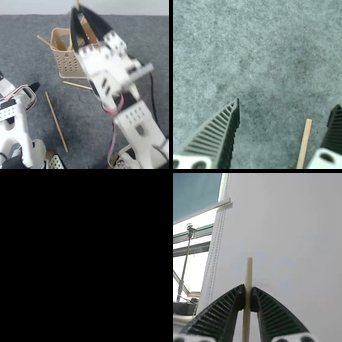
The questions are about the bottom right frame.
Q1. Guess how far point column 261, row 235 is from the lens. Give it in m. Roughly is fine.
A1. 0.58 m.

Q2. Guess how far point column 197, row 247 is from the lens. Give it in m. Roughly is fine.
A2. 0.92 m.

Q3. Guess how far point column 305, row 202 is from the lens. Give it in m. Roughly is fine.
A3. 0.52 m.

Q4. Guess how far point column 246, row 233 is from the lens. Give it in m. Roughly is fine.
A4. 0.62 m.

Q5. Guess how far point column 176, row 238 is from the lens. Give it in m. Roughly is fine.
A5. 1.06 m.

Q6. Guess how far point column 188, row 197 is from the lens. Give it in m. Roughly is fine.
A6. 0.97 m.

